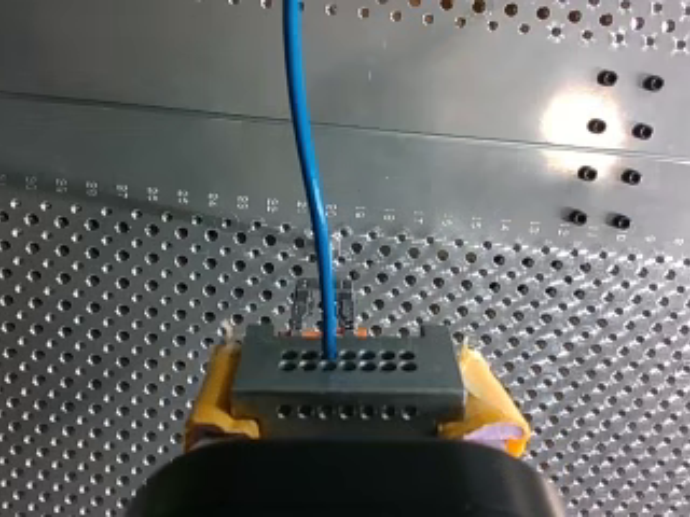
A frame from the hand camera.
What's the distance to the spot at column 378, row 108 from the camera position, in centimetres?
42.3 cm.
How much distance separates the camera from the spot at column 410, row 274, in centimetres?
45.4 cm.
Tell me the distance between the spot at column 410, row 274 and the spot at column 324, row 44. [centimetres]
16.3 cm.
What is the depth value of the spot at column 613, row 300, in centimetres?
46.3 cm.
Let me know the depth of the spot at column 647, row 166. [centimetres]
43.7 cm.
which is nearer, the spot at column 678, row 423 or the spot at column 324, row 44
The spot at column 324, row 44.
